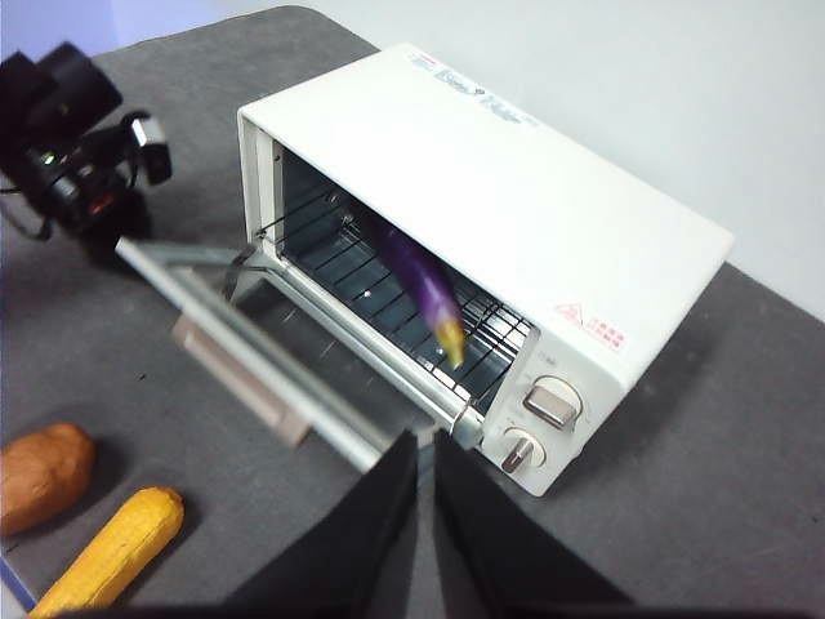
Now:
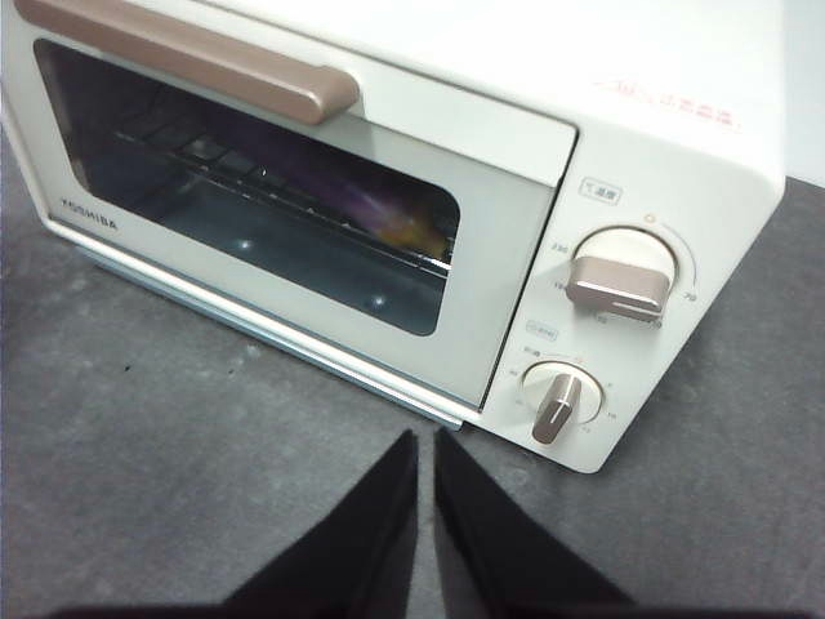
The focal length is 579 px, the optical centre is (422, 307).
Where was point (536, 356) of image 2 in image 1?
[512, 424]
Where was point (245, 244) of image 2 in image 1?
[365, 294]
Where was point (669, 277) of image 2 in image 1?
[577, 410]
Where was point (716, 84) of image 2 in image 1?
[630, 313]
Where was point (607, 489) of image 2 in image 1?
[552, 508]
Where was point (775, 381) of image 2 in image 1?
[701, 468]
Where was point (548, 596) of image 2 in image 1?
on the gripper
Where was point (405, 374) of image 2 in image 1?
[442, 407]
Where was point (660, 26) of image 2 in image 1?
[626, 256]
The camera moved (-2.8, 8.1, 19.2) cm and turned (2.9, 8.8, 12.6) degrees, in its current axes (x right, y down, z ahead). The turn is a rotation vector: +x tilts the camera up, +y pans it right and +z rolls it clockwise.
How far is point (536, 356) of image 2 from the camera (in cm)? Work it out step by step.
Match in image 1: (512, 424)
Lens distortion: small
Corrected for the turn = (512, 424) rotated by (-2.9, -8.8, -12.6) degrees = (450, 440)
Shift in x = 450 − 536 = -86 px
Pixels from centre = 450 − 422 = 28 px
Depth = (focal length × move right − pixels from centre × move ahead) ÷ shift = (579 × (-2.8) − 28 × 19.2) ÷ (-86) = (-1621.2 − 537.6) ÷ (-86) = -2158.8 ÷ (-86) = 25.1 cm
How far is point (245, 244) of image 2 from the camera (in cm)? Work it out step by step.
Match in image 1: (365, 294)
Lens distortion: small
Corrected for the turn = (365, 294) rotated by (-2.9, -8.8, -12.6) degrees = (275, 346)
Shift in y = 346 − 244 = 102 px
Pixels from centre = 346 − 307 = 39 px
Depth = (focal length × move down − pixels from centre × move ahead) ÷ shift = (579 × 8.1 − 39 × 19.2) ÷ 102 = (4689.9 − 748.8) ÷ 102 = 3941.1 ÷ 102 = 38.6 cm
